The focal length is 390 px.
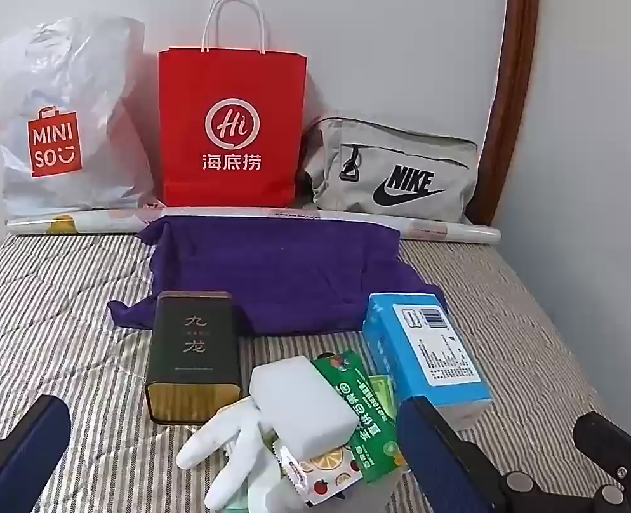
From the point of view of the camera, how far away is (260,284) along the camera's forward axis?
496 mm

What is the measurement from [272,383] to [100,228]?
406mm

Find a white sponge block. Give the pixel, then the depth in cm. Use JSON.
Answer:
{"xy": [308, 409], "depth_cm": 27.4}

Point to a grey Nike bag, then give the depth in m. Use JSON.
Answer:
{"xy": [393, 171], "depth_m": 0.666}

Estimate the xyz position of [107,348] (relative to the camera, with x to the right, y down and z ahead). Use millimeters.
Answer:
(-221, 99, 368)

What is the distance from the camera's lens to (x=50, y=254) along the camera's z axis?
47.9 centimetres

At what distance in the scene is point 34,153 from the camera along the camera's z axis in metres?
0.458

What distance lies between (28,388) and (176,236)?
0.968 feet

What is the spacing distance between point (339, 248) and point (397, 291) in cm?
12.4

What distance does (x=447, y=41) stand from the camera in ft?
2.328

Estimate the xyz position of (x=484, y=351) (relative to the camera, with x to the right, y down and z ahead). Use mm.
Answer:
(232, 120, 482)

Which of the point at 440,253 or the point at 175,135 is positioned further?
the point at 440,253

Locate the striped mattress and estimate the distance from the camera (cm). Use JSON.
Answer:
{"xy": [51, 329], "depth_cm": 36.7}

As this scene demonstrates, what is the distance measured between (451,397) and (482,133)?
72.8 centimetres

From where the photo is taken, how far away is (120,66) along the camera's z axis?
0.474 meters

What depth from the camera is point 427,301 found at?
441 millimetres

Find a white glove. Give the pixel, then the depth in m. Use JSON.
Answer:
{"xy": [240, 453], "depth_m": 0.262}

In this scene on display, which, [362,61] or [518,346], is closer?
[518,346]

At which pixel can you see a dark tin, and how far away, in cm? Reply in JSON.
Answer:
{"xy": [193, 358], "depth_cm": 30.5}

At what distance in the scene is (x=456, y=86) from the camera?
2.526 ft

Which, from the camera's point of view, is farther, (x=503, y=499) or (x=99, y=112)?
(x=99, y=112)

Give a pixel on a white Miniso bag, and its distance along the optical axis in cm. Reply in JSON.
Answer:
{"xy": [66, 126], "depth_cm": 45.4}

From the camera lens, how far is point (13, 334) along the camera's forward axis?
1.129 feet
